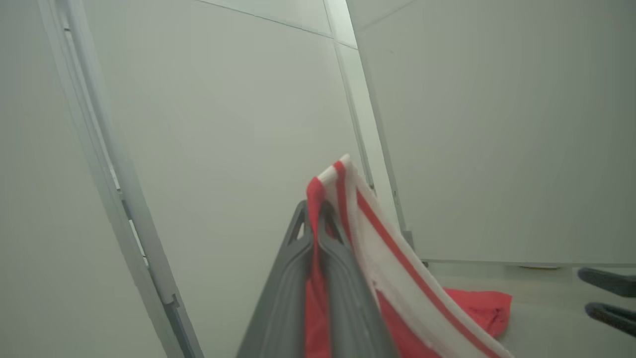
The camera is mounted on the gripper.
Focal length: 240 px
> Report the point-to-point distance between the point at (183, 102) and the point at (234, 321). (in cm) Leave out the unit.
59.8
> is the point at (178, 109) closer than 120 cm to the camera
Yes.
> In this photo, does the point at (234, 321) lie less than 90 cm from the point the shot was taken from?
Yes.
